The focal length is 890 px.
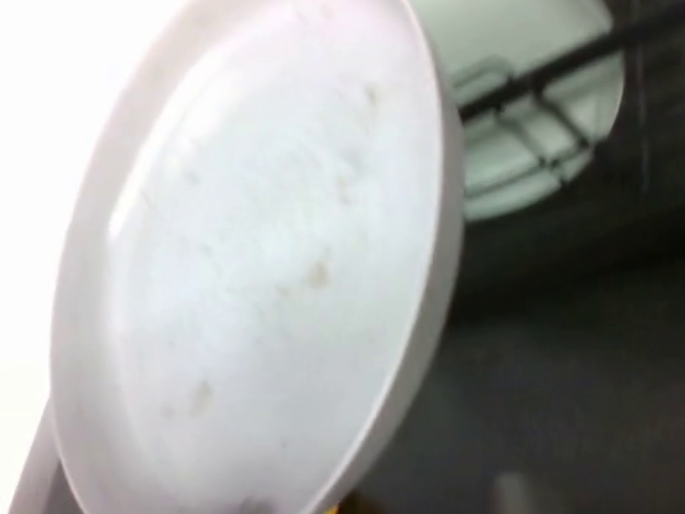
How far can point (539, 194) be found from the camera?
0.464 meters

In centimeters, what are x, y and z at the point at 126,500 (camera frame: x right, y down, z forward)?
(-6.8, 7.6, 27.3)

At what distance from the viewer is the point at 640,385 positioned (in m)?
0.399

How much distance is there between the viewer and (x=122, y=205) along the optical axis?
1.095 feet

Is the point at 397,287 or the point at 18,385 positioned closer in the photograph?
the point at 397,287

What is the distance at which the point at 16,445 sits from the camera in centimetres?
76.3

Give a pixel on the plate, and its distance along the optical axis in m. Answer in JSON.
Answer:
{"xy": [267, 262], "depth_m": 0.265}

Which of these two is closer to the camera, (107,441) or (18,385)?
(107,441)

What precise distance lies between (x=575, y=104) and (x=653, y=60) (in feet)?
0.279

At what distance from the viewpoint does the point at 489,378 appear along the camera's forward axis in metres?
0.454

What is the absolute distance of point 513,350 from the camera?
453 millimetres

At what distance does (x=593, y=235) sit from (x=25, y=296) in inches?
25.03

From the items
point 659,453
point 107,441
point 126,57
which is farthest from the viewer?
point 126,57

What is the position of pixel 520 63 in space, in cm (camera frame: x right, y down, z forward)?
(8.4, -9.2, 43.6)

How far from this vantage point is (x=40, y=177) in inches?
36.93

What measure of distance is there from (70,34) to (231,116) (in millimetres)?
539

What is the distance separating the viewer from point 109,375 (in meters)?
0.314

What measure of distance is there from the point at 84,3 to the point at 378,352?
618mm
